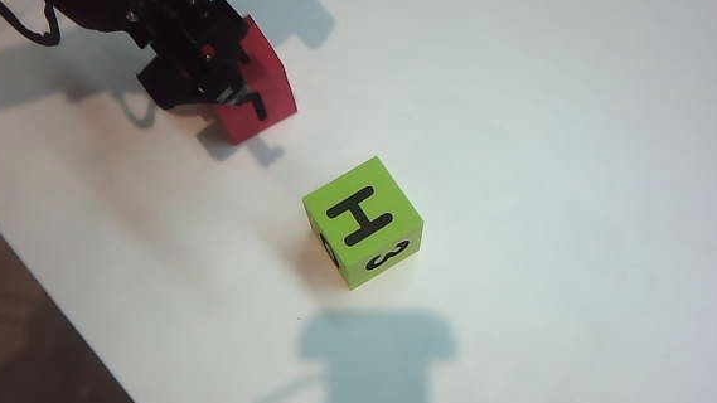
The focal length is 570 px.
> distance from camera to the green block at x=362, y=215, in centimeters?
32.3
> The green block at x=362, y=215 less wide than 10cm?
yes
